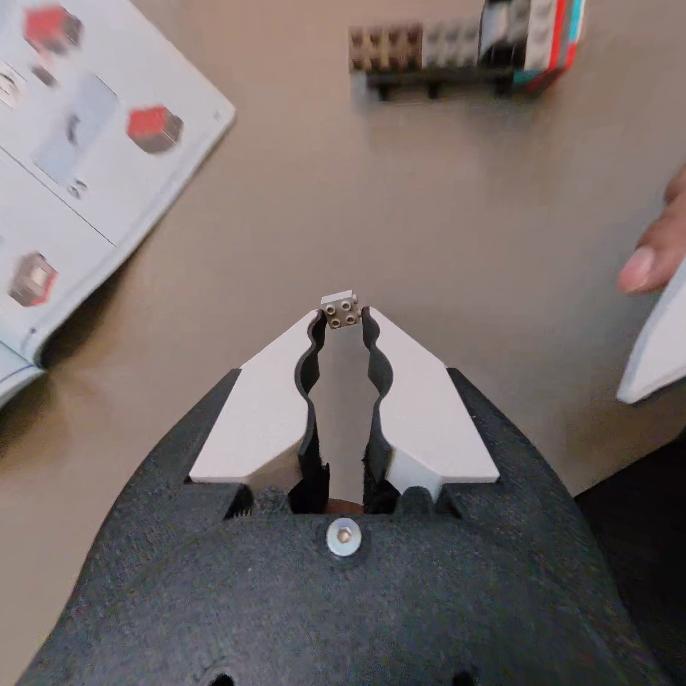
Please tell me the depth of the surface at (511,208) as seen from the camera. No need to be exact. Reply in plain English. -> The surface at (511,208) lies at roughly 15 cm from the camera.
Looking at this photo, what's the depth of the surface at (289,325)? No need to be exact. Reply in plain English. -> The surface at (289,325) sits 17 cm from the camera.
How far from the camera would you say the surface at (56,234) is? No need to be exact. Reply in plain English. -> The surface at (56,234) has a depth from the camera of 15 cm.
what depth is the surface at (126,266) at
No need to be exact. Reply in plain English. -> Relative to the camera, the surface at (126,266) sits at a depth of 16 cm.
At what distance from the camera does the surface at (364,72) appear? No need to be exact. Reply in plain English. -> In this image, the depth of the surface at (364,72) is roughly 13 cm.
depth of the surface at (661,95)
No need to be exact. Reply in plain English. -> From the lens, the surface at (661,95) is about 14 cm away.
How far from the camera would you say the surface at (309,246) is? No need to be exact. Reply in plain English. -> By my estimate, the surface at (309,246) is 16 cm from the camera.
